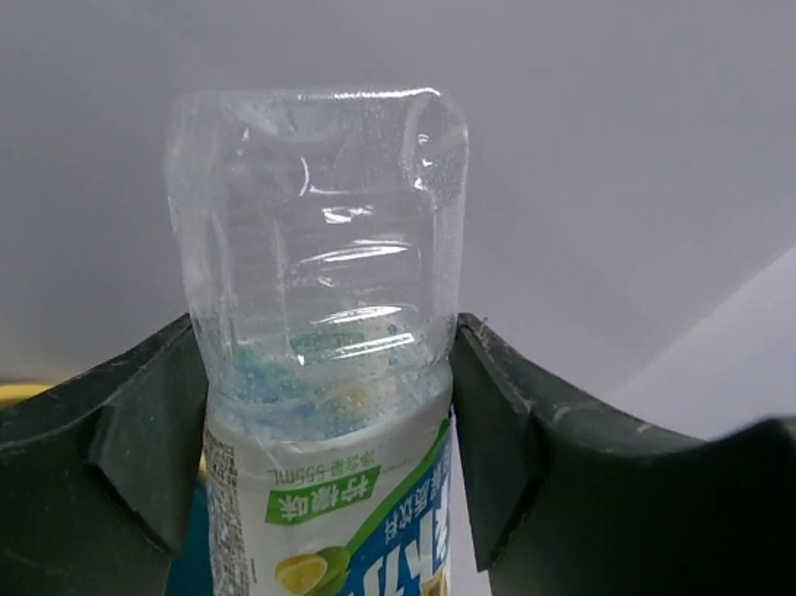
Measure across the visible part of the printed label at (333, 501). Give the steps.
True size ~ 5.5 cm
Opposite edges: (211, 501), (447, 501)
Apparent size = 447 - 211 = 236 px
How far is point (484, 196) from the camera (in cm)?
42.4
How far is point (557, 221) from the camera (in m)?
0.485
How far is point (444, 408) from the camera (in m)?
0.132
